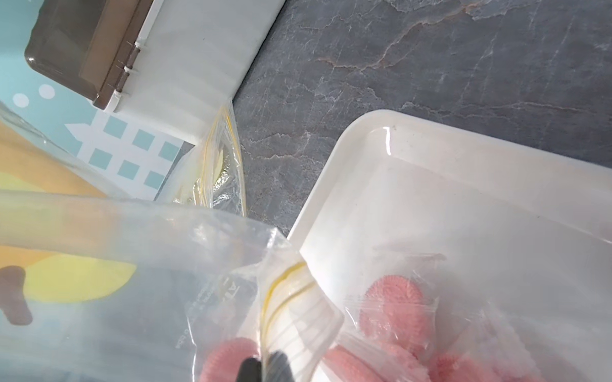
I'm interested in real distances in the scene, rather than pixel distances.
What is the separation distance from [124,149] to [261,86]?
316 mm

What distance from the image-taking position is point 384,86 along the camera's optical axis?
26.6cm

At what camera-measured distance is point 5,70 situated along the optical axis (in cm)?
42.6

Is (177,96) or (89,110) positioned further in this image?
(89,110)

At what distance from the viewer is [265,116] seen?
371mm

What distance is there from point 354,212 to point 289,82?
6.92 inches

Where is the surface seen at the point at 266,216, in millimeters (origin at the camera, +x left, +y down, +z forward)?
(39, 22, 314)

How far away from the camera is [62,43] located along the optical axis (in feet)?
1.029

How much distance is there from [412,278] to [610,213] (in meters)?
0.085

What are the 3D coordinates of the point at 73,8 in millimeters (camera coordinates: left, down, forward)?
(232, -170, 309)

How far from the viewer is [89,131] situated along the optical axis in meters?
0.519

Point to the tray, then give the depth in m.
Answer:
[518, 192], 0.177 m

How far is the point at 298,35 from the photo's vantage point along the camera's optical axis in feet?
1.230

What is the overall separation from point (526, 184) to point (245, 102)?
12.37 inches

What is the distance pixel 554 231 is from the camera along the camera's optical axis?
16.4cm

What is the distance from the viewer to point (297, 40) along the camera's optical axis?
1.227 ft

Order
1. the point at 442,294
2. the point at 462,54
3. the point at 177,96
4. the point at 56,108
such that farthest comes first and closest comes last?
the point at 56,108 → the point at 177,96 → the point at 462,54 → the point at 442,294
